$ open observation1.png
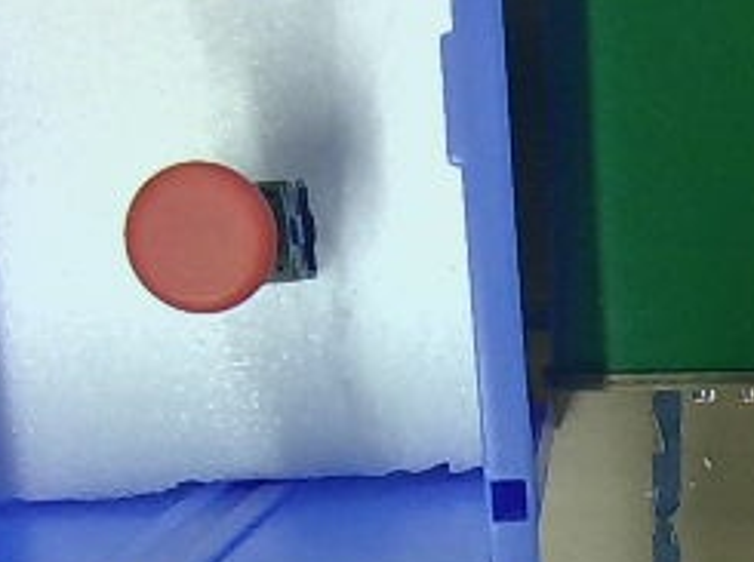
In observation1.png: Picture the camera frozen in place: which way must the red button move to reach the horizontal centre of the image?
Right.
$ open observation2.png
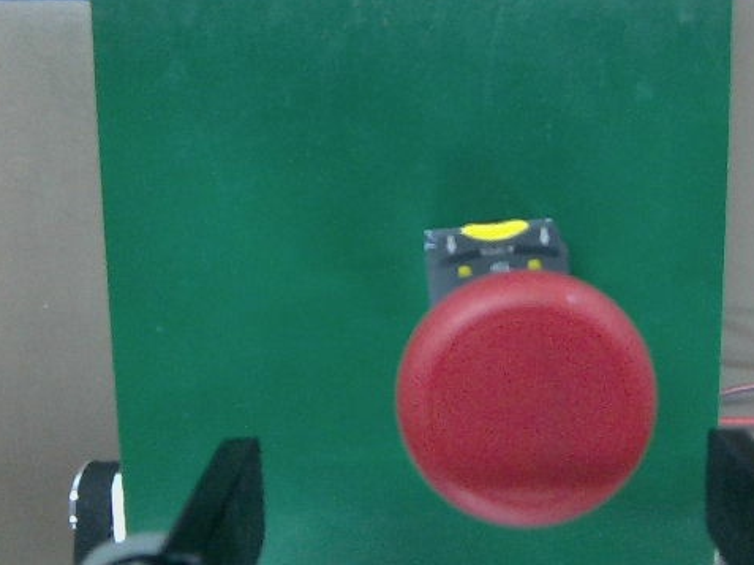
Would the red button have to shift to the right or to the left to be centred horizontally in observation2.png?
Left.
